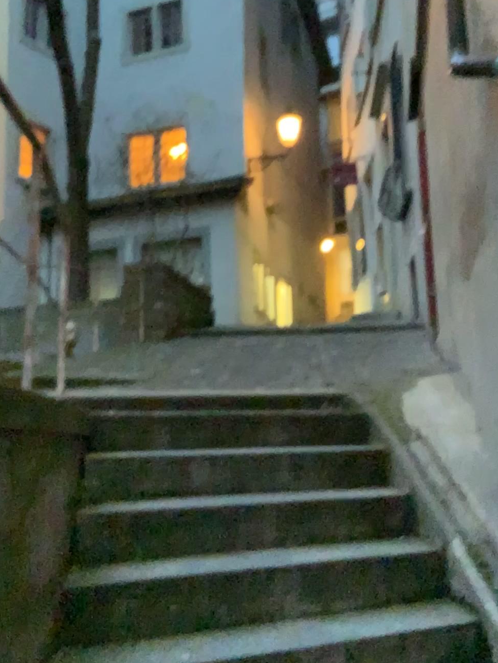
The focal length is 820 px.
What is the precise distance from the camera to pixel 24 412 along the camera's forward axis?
2024 millimetres

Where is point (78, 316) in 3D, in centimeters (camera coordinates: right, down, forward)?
(-82, -8, 400)

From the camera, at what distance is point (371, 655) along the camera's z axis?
2.67 metres

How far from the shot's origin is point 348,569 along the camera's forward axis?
301 centimetres

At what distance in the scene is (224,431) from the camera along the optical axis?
3.92 m

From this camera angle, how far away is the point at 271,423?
408cm

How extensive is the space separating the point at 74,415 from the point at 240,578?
79cm

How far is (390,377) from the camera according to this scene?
4.54m

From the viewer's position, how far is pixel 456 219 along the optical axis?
3.94 metres

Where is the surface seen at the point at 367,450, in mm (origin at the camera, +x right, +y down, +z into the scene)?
(549, 550, 3842)

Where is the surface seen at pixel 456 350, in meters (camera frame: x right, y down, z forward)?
(1.11, 0.10, 4.38)

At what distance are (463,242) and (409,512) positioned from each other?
4.35 feet

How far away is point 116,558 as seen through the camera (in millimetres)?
2838

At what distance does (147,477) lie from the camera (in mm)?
3340
